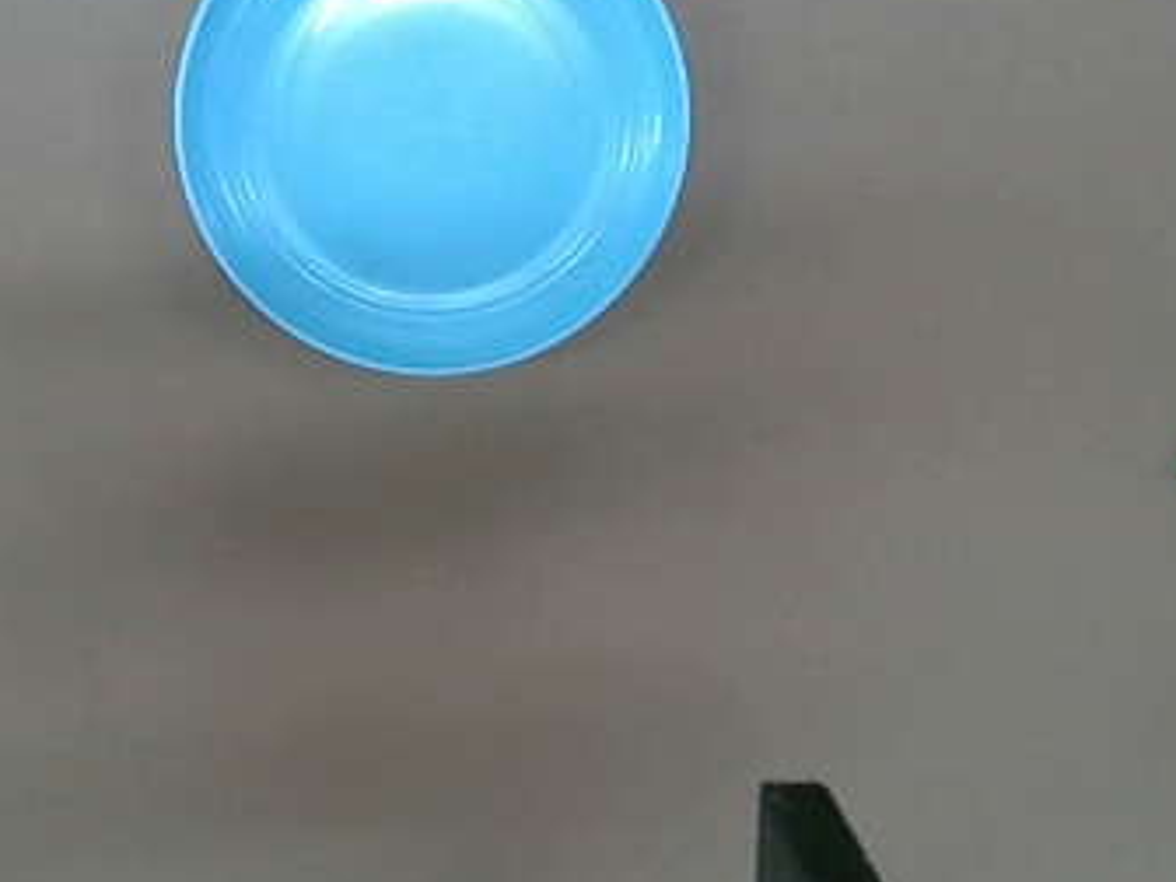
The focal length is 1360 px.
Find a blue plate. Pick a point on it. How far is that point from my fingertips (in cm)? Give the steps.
Where the fingertips would meet: pixel (363, 811), depth ≈ 16.4 cm
Blue plate: pixel (439, 117), depth ≈ 53.8 cm
Forward = object depth - fingertip depth = 53.8 - 16.4 = 37.4 cm
Right of the fingertips ≈ 0.7 cm
Down from the fingertips ≈ -13.4 cm
Distance = sqrt(forward^2 + right^2 + down^2) = sqrt(37.4^2 + 0.7^2 + (-13.4)^2) = 39.7 cm
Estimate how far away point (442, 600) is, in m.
0.59
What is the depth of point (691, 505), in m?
0.59
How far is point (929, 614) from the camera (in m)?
0.60
